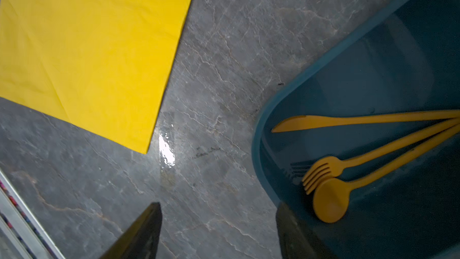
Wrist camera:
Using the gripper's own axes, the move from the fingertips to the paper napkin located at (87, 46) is 14.2cm left, 6.5cm up and 14.1cm forward.
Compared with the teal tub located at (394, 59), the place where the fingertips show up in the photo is lower.
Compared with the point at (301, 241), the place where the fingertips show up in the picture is higher.
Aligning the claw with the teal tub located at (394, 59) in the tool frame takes 17.3cm right and 5.7cm up.
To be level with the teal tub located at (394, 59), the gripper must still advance 10.8cm.
